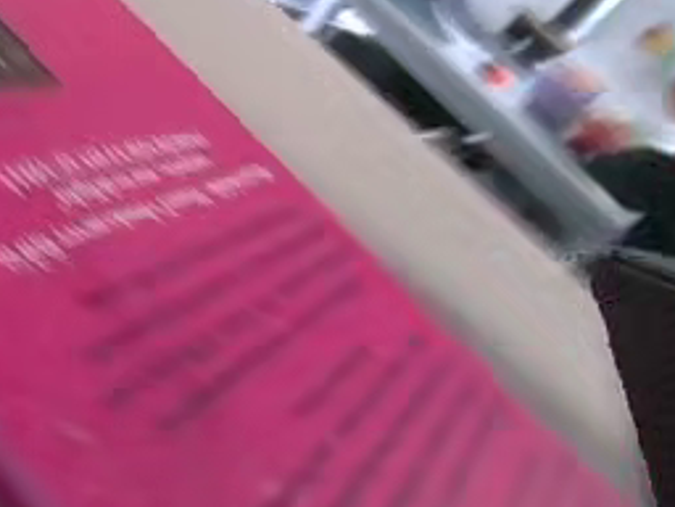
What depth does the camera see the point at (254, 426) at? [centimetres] About 18.6 centimetres.
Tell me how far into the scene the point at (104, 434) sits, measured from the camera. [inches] About 6.0 inches.
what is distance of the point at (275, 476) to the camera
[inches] About 7.1 inches.
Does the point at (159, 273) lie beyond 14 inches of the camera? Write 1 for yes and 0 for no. 0
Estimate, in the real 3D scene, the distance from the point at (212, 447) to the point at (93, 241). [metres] About 0.048 metres.
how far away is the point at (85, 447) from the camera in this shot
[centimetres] About 14.6 centimetres.
